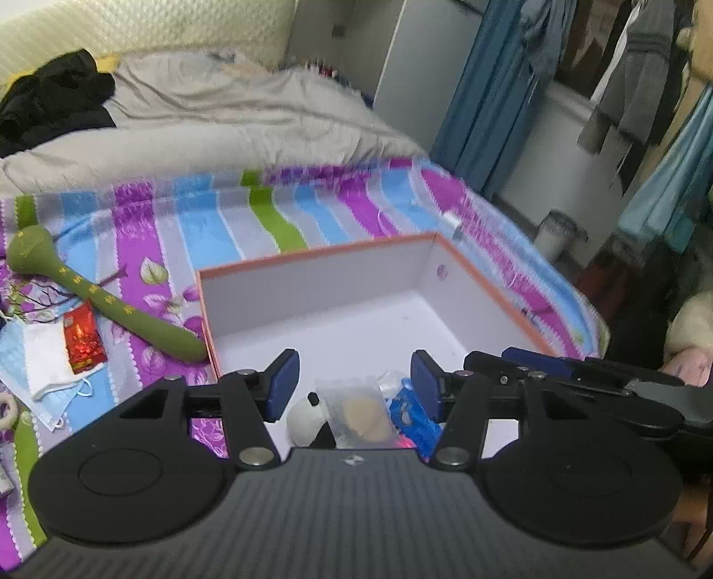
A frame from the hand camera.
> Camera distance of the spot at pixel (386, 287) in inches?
19.9 inches
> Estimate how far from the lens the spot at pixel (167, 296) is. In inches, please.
16.7 inches
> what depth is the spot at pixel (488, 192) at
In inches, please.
88.0 inches
